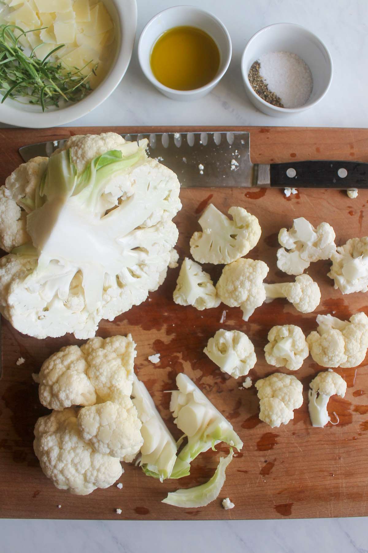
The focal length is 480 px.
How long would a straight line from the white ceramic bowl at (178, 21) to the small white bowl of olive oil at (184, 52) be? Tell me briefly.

Estimated: 2.2cm.

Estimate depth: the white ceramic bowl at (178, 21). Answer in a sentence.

The white ceramic bowl at (178, 21) sits about 36.3cm away.

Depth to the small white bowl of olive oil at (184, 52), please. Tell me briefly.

Looks like 37.2cm.

